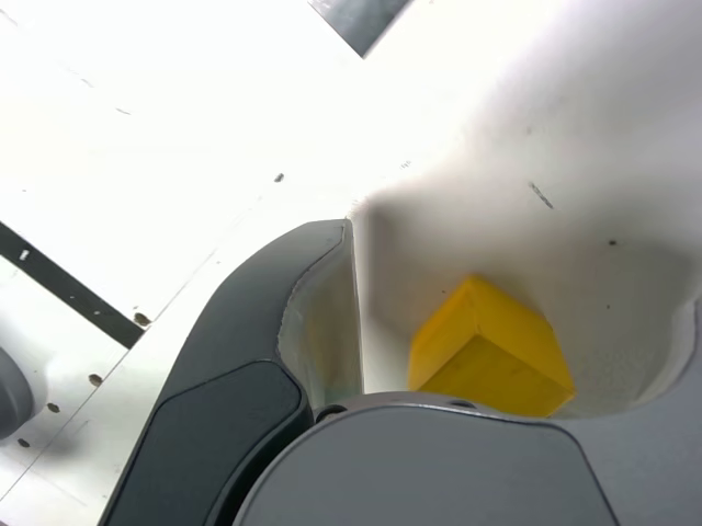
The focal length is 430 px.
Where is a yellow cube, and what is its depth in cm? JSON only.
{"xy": [488, 351], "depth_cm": 13.3}
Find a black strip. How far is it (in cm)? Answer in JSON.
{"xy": [20, 252], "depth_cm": 21.1}
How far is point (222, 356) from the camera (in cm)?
7.7
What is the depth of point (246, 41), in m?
0.14
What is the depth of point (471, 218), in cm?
15.7
